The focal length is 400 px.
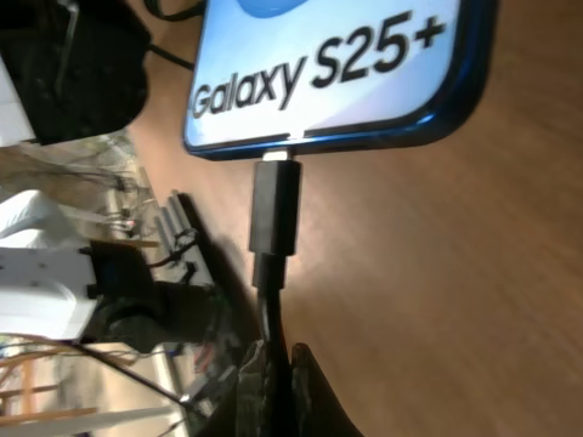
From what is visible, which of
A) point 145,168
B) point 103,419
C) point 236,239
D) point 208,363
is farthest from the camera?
point 103,419

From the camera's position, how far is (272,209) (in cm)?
8.0

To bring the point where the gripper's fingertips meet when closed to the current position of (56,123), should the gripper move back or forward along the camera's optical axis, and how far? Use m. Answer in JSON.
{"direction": "forward", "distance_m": 0.116}

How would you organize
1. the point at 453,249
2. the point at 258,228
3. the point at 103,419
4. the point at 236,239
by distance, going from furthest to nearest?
the point at 103,419, the point at 236,239, the point at 453,249, the point at 258,228

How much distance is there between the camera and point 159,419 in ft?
6.013

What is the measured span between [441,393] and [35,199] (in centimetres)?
171.0

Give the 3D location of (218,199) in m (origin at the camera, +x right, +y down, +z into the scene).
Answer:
(-0.097, -0.025, 0.522)

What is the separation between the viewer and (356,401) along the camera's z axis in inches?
13.04

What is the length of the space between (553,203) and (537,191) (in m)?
0.013

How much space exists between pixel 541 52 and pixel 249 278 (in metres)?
0.342

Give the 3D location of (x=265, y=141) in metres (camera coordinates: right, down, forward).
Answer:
(-0.005, -0.015, 0.078)

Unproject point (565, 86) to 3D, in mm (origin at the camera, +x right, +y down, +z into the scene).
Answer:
(198, -95, 284)

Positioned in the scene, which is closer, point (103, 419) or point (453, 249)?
point (453, 249)

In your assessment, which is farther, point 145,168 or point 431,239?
point 145,168

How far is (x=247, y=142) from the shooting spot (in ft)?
0.271

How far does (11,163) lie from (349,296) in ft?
8.644

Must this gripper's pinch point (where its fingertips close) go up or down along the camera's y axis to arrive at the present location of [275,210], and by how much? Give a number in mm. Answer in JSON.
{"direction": "up", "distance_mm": 36}

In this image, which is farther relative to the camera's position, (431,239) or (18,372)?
(18,372)

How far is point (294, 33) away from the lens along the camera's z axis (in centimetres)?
7.7

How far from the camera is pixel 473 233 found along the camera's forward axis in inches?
11.87

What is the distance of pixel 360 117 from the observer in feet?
0.205

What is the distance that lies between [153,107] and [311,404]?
0.744m

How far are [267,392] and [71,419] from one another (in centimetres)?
189.8

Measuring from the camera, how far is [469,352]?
283mm

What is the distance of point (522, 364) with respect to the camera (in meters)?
0.261

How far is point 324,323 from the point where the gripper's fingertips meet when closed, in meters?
0.283

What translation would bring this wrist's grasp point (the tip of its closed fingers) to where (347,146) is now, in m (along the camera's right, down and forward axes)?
(0.011, -0.047, -0.028)
